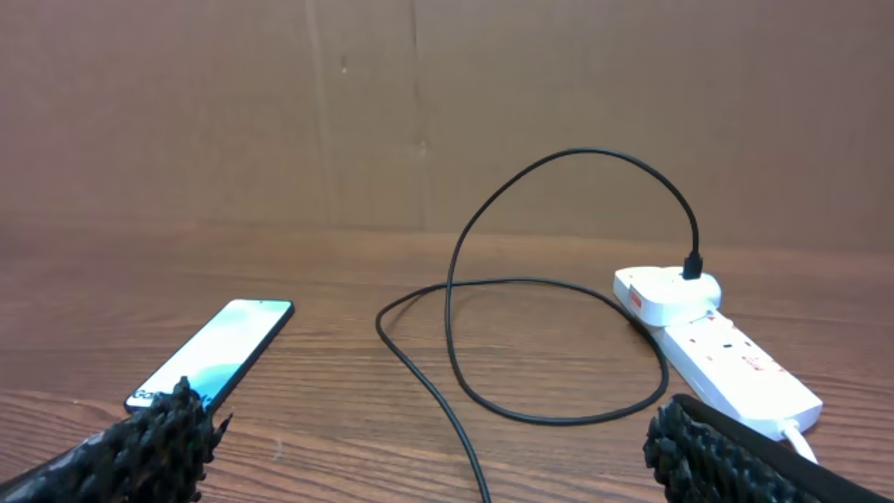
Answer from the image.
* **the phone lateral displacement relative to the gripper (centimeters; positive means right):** -20.3
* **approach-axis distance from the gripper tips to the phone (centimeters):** 25.0
